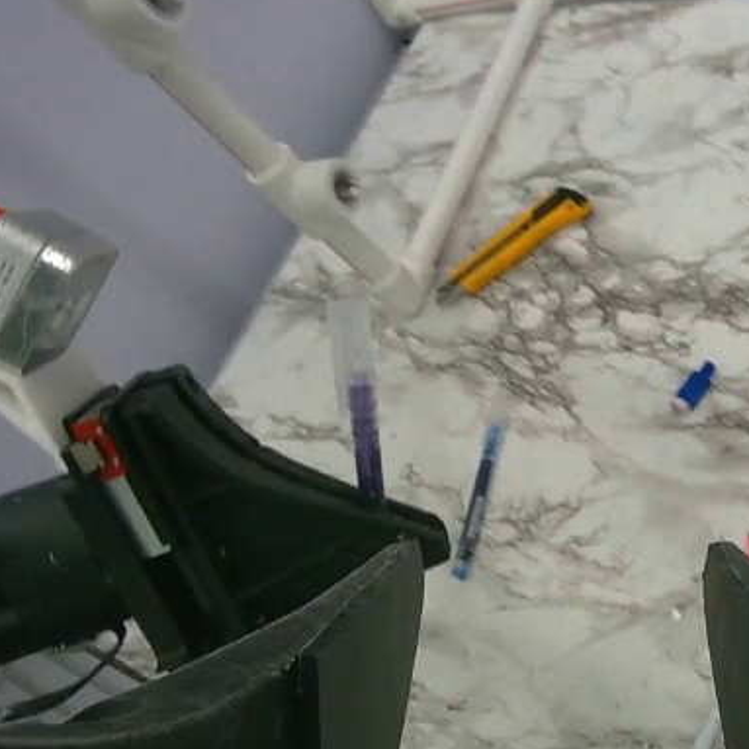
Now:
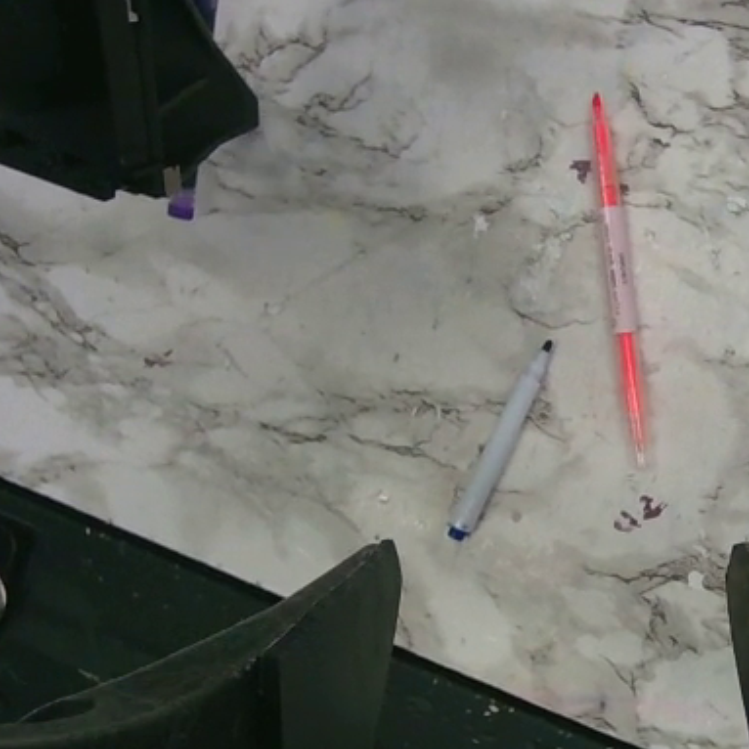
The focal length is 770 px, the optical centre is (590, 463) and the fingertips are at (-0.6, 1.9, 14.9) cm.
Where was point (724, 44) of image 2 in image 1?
out of view
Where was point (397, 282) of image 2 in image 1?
[620, 654]
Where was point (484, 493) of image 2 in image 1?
out of view
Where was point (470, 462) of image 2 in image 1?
out of view
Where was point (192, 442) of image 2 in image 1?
out of view
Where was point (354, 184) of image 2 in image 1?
[594, 590]
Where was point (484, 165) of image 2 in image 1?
[678, 577]
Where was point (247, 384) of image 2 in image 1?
[514, 724]
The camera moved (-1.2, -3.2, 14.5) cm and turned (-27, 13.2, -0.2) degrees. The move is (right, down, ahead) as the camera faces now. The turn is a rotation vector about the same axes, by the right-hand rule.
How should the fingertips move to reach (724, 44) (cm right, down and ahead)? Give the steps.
Match in image 1: out of view, so can't triangulate
Estimated depth ≈ 29.2 cm
Right of the camera ≈ 5.1 cm
Down from the camera ≈ -16.1 cm
Offset = (right, down, depth) - fingertips = (5.1, -16.1, 29.2) - (-0.6, 1.9, 14.9) = (5.7, -18.0, 14.3) cm
Between the fingers? no
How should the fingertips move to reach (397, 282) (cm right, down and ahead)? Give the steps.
Match in image 1: (620, 654)
Lens distortion: small
Without the rotation = (620, 654) rotated by (27, -13.2, 0.2) degrees = (438, 282)
Shift in x = 438 - 397 = 41 px
Pixels from centre = 438 - 590 = -152 px
Depth = (focal length * move right - pixels from centre * move ahead) / shift = (770 * (-1.2) - (-152) * 14.5) / 41 = (-924 - (-2204)) / 41 = 1280 / 41 = 31.2 cm
Right of the camera = (x - centre x) * depth / focal length = (397 - 590) * 31.2 / 770 = -7.8 cm
Down from the camera = (y - centre y) * depth / focal length = (282 - 463) * 31.2 / 770 = -7.3 cm
Offset = (right, down, depth) - fingertips = (-7.8, -7.3, 31.2) - (-0.6, 1.9, 14.9) = (-7.2, -9.2, 16.3) cm
Between the fingers? no
